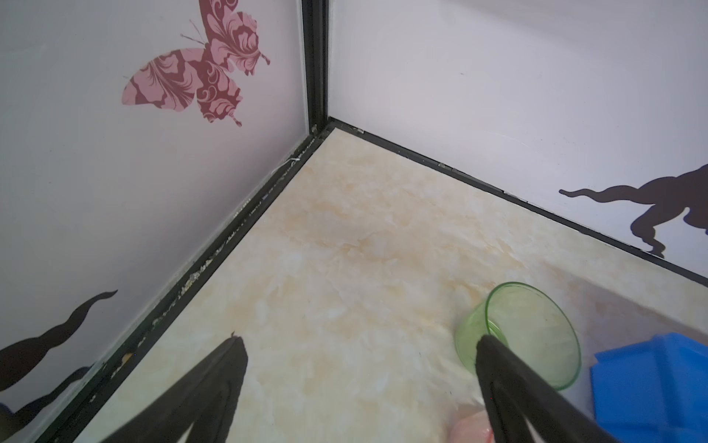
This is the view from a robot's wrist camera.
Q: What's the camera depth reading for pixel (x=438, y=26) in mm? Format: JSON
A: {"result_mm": 340}
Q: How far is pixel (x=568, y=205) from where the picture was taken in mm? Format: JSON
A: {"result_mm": 424}
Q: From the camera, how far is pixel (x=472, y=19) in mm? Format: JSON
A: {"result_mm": 320}
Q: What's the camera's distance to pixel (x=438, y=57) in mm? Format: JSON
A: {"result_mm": 364}
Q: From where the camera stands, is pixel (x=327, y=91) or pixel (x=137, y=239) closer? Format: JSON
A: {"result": "pixel (x=137, y=239)"}
